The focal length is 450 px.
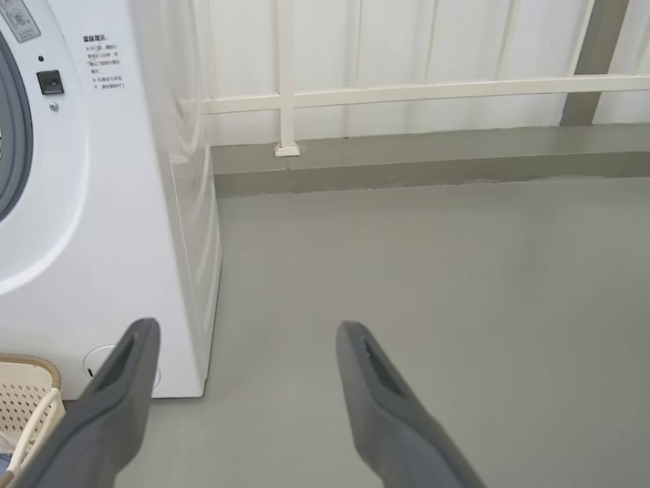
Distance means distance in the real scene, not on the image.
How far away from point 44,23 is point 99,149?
11.4 cm

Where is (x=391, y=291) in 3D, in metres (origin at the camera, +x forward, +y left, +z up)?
(0.833, -0.113, -0.083)

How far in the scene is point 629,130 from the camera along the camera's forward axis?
131.3 centimetres

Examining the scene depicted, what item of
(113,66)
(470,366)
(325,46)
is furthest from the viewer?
(325,46)

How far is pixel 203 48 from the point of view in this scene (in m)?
1.092

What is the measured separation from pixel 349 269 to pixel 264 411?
360 millimetres

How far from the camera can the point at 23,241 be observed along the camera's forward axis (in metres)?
0.452

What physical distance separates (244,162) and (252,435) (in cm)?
75.5

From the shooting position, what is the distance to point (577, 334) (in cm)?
75.5

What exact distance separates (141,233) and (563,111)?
1244 millimetres

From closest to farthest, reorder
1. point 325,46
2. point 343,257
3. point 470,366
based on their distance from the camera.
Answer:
point 470,366
point 343,257
point 325,46

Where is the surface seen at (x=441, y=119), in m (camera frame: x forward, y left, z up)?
(1.311, -0.306, 0.336)

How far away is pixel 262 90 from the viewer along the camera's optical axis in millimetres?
1172

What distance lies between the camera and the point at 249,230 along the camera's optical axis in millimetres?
1012

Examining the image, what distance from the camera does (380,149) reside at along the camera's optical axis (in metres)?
1.230

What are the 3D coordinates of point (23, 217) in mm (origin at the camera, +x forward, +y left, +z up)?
(439, 324, 30)

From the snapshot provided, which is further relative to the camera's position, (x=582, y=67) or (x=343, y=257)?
(x=582, y=67)

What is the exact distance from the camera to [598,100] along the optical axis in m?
1.316

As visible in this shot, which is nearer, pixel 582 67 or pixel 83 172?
pixel 83 172

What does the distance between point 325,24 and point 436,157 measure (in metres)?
0.418

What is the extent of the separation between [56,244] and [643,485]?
2.294 feet

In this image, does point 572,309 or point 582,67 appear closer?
point 572,309

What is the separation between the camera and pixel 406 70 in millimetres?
1200
